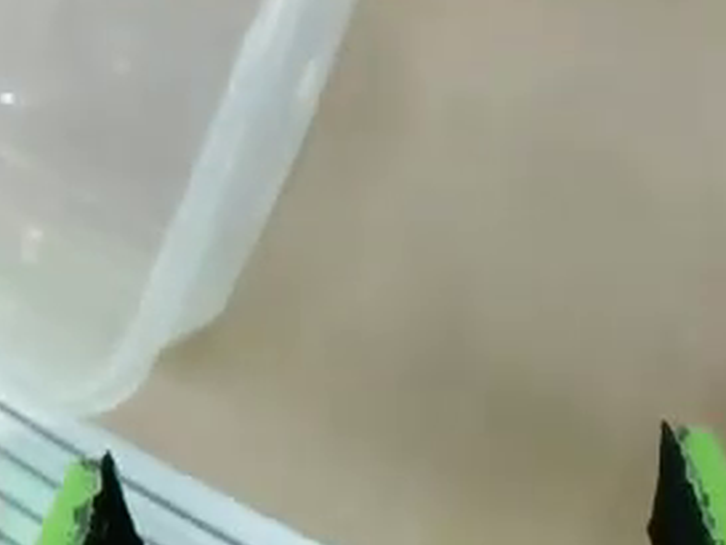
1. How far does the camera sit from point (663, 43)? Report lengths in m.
0.326 meters
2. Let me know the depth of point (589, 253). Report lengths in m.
0.341 meters
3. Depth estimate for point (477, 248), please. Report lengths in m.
0.354 meters
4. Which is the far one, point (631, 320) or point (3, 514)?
Point (3, 514)
